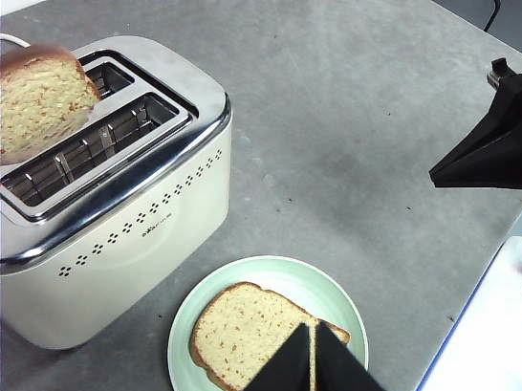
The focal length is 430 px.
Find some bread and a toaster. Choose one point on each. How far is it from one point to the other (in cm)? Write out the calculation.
Bread: at (48, 96), depth ≈ 34.0 cm
Toaster: at (111, 206), depth ≈ 31.6 cm
Gap across the image ≈ 10.6 cm
Depth gap = 34.0 − 31.6 = 2.4 cm
Total distance = √(gap across the image² + depth gap²) = √(10.6² + 2.4²) = 10.9 cm
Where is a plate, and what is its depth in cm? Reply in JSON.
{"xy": [302, 282], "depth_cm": 51.3}
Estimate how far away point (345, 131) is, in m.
0.68
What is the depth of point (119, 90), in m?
0.40
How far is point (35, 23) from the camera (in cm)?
68.0
